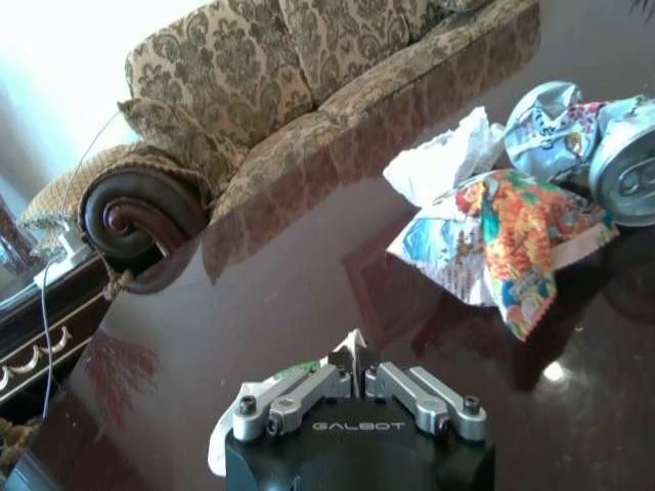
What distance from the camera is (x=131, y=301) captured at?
1.853 feet

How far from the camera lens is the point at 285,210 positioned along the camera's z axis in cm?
52.1

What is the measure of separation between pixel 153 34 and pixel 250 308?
4.895 feet

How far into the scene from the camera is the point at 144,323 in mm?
465

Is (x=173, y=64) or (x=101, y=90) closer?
(x=173, y=64)

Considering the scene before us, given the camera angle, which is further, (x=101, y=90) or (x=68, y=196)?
(x=101, y=90)

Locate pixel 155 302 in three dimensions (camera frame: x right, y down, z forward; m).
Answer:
(-0.269, 0.059, 0.505)

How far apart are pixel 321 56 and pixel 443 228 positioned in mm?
1461

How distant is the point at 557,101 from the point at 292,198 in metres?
0.378

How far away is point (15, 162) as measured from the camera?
162.1 centimetres

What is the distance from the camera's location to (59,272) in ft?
3.521

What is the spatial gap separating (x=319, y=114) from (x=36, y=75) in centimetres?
138.6

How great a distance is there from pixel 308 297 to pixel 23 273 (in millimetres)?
1906

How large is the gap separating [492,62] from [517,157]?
0.381m

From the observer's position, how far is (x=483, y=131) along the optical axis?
292mm

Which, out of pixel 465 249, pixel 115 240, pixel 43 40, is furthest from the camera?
pixel 43 40

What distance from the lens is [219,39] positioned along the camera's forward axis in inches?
57.26

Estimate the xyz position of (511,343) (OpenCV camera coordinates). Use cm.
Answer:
(10.2, 3.9, 18.7)

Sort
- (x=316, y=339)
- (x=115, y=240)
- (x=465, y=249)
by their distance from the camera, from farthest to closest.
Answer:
(x=115, y=240), (x=316, y=339), (x=465, y=249)

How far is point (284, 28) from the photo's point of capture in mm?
1501

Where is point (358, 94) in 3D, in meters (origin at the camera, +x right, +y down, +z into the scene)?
(0.093, -0.393, 1.119)

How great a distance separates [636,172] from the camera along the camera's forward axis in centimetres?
19.8

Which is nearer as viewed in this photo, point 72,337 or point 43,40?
point 72,337
